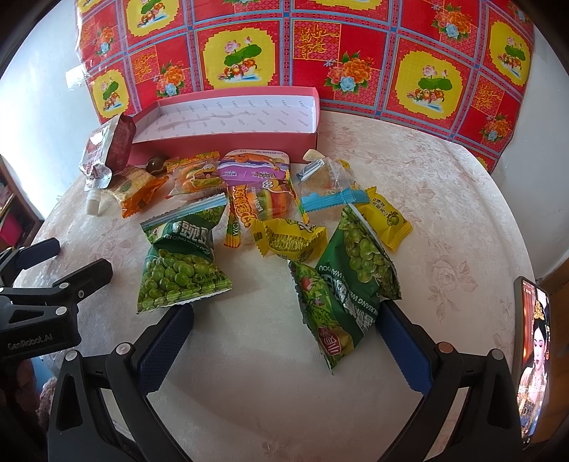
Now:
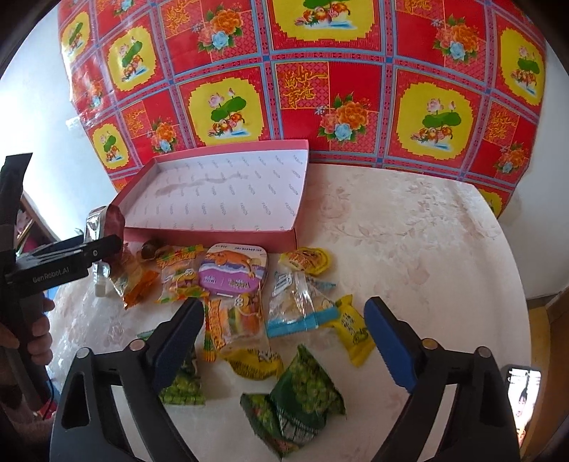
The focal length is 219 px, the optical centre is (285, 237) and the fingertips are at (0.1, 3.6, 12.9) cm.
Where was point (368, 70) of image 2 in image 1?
[375, 35]
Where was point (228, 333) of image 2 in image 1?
[258, 209]
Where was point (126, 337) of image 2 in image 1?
[119, 249]
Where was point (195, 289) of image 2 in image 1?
[215, 180]
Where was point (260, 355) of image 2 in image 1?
[300, 225]
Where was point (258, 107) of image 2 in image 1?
[272, 55]
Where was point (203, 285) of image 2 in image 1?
[223, 178]
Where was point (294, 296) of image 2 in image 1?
[328, 174]
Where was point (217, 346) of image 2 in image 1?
[246, 222]
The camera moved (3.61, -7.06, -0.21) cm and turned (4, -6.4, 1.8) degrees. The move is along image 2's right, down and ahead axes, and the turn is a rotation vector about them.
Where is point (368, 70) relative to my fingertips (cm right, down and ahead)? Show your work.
Match in image 1: (375, 35)
Lens distortion: too large to triangulate
Depth by eye ≈ 18.6 cm
Right of the camera ≈ 9.8 cm
Down from the camera ≈ -19.6 cm
From the fingertips = (right, down, depth) − fingertips = (9.8, -19.6, 18.6) − (0.1, 3.6, 12.9) = (9.7, -23.2, 5.7) cm
Between the fingers? no
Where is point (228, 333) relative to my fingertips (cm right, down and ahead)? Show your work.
Match in image 1: (258, 209)
Lens distortion: too large to triangulate
Depth by eye ≈ 13.2 cm
Right of the camera ≈ -3.8 cm
Down from the camera ≈ 6.4 cm
From the fingertips = (right, down, depth) − fingertips = (-3.8, 6.4, 13.2) − (0.1, 3.6, 12.9) = (-3.9, 2.8, 0.3) cm
Between the fingers? no
